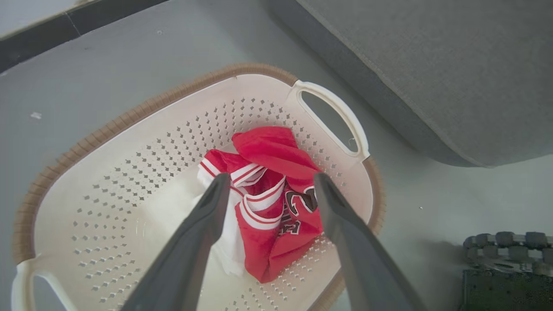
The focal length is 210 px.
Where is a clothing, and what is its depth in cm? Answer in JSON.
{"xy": [273, 217], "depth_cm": 23.6}
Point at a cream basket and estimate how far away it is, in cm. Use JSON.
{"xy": [102, 212], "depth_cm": 24.0}
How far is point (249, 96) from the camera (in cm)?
26.6
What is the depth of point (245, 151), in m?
0.251
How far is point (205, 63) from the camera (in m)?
0.418
